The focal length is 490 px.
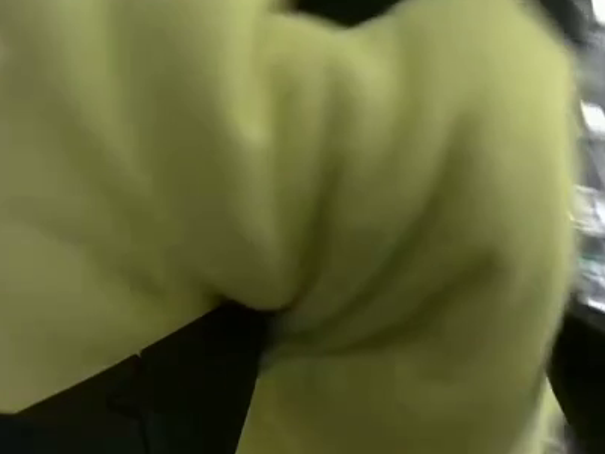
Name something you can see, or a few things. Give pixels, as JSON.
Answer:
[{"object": "yellow cloth", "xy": [377, 287]}]

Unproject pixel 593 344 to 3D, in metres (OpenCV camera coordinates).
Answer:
(0.050, 0.020, 0.080)

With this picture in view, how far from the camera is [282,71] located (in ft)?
0.24

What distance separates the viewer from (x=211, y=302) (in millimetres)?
94

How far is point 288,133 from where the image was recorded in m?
0.07

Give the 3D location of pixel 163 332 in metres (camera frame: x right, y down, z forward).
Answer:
(-0.026, 0.020, 0.094)

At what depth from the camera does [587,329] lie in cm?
8.1

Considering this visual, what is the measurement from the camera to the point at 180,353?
0.249ft

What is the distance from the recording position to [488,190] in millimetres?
73

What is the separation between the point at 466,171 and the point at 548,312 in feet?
0.10

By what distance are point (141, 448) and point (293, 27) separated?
6.1cm

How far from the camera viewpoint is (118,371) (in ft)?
0.23

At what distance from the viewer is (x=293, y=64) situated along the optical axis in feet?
0.24

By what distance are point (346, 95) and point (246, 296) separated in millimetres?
40
